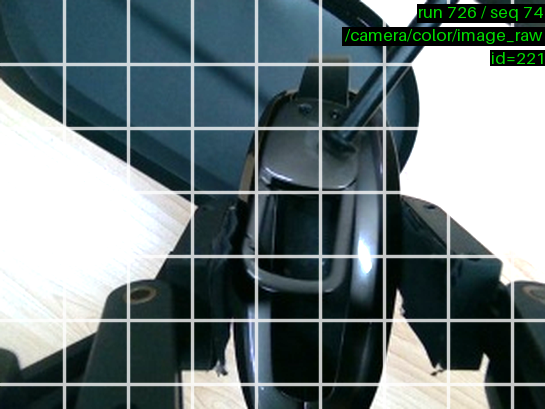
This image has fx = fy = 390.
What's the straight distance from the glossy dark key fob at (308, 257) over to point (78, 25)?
They're about 261 mm apart.

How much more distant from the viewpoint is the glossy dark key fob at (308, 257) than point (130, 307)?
Estimated 21 mm.

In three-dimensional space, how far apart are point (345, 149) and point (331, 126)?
I get 7 mm.

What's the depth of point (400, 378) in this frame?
I'd estimate 284 mm.

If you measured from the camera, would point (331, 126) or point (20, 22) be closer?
That would be point (331, 126).

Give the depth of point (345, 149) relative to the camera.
Roughly 86 mm.

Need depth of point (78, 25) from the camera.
Maybe 261 mm.

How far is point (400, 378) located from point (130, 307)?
~274 mm

